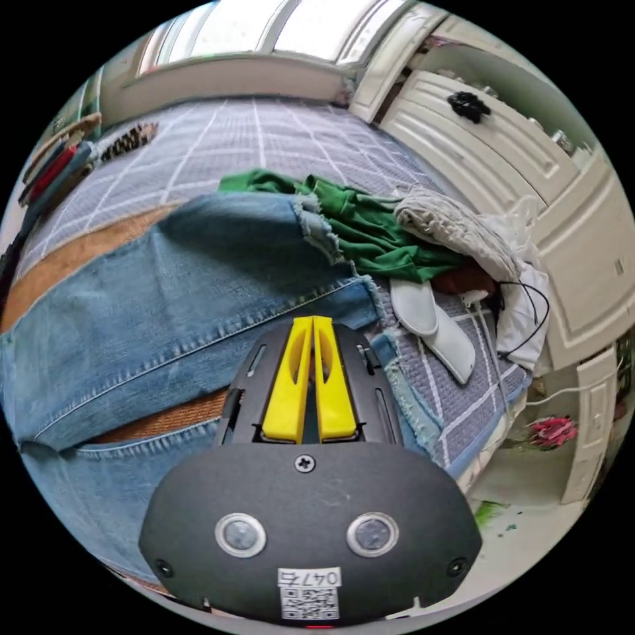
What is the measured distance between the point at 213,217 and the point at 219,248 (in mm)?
58

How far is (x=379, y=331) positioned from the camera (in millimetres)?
353

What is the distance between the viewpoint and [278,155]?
57.6 cm

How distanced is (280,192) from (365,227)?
22.3cm

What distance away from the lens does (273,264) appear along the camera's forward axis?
0.310 meters

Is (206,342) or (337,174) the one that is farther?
(337,174)

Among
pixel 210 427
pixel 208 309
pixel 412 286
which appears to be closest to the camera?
pixel 210 427

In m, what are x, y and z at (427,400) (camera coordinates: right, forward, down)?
(0.227, 0.335, 0.167)

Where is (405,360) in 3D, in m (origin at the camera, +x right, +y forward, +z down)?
(0.175, 0.356, 0.080)

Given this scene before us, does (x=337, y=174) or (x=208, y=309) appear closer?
(x=208, y=309)

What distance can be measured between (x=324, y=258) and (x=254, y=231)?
138 mm

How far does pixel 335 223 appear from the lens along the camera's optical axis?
1.246 ft

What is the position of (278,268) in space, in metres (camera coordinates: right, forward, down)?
(-0.073, 0.311, -0.092)

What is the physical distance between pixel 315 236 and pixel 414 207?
352 millimetres

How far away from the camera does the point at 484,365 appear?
0.438 metres

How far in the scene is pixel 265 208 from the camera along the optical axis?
0.927 feet

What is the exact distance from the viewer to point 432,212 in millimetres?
428

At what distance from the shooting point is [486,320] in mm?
520

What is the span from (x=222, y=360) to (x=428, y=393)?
39.6 centimetres

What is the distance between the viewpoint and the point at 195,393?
0.202 m

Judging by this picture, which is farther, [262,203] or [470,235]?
[470,235]

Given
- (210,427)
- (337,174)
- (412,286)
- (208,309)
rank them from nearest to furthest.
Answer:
(210,427)
(208,309)
(412,286)
(337,174)

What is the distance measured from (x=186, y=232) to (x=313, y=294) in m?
0.263
